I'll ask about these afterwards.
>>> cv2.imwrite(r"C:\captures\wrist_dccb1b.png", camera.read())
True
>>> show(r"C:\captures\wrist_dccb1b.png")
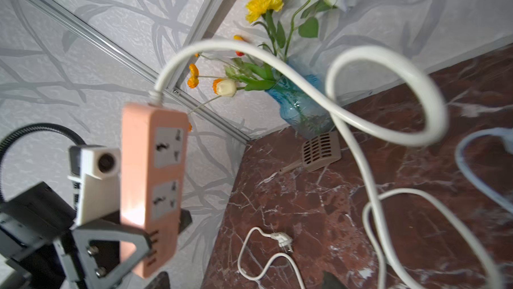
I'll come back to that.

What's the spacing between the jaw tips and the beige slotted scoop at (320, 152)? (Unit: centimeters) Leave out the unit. 44.2
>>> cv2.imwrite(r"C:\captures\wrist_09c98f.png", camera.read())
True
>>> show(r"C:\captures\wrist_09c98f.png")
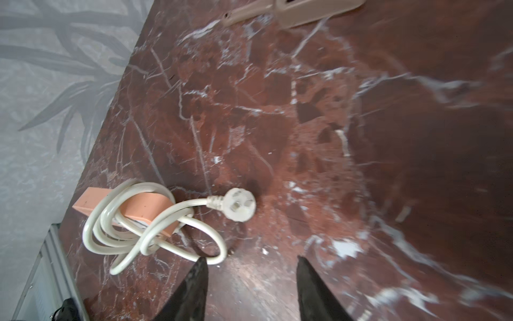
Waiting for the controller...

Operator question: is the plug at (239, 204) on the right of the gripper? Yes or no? no
